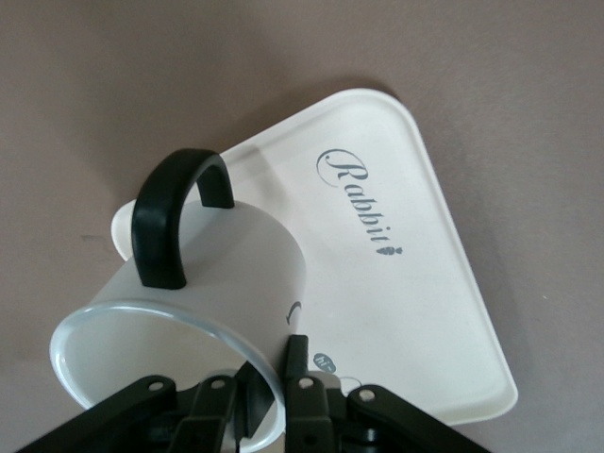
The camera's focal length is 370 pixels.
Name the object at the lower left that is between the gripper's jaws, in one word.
Mug
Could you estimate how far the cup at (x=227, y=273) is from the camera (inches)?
5.5
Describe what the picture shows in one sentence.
A black robotic gripper holds the rim of a white mug with a black handle, which is tilted over a white tray with the word "Rabbit" printed on it.
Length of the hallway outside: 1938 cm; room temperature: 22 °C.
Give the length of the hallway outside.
1938 cm
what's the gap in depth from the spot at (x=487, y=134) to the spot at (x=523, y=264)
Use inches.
1.6
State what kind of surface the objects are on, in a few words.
A plain grayish-brown surface
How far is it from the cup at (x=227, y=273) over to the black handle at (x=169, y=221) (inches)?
1.3
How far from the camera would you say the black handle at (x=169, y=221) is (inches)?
4.5
